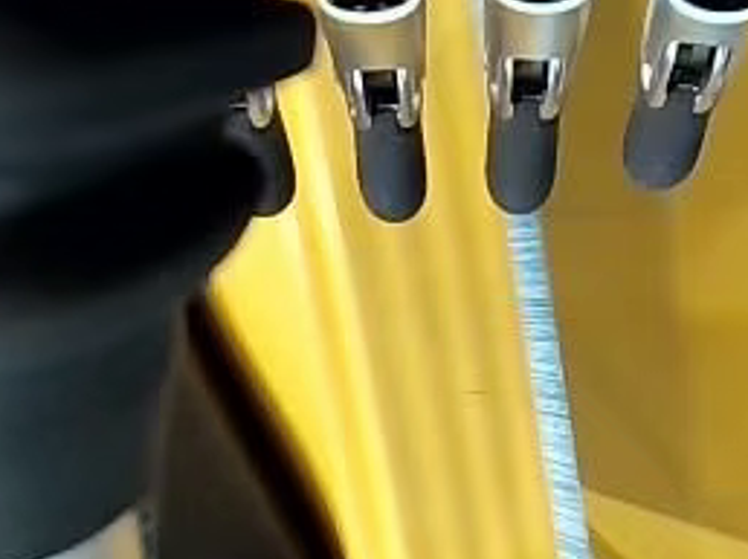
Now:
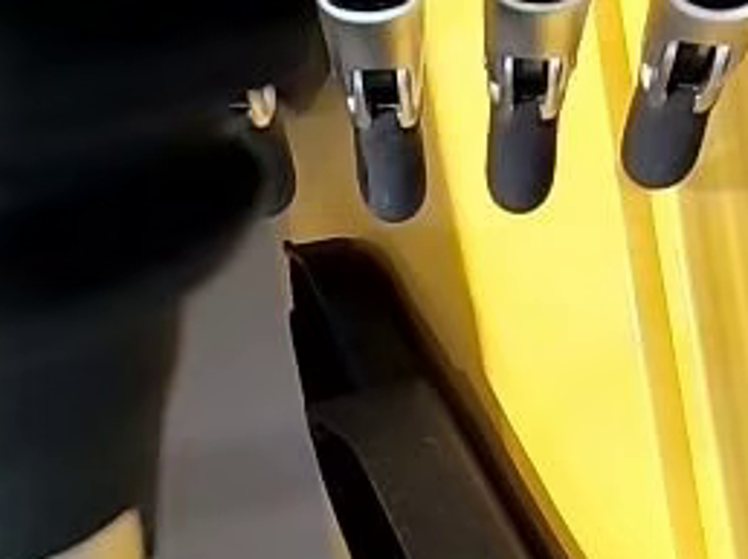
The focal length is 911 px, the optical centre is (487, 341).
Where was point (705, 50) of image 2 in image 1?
on the gripper
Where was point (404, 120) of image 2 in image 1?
on the gripper
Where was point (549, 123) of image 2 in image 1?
on the gripper
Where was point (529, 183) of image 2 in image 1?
on the gripper
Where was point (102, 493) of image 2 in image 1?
on the gripper
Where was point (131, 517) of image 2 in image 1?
on the gripper
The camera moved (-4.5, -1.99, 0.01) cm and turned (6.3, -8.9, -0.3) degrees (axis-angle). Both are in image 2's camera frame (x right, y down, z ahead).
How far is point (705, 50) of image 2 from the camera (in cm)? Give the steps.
Match in image 1: it moves with the camera, so can't triangulate
Estimated depth ≈ 12.5 cm
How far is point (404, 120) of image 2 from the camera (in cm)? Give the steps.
Match in image 1: it moves with the camera, so can't triangulate
Estimated depth ≈ 15.0 cm
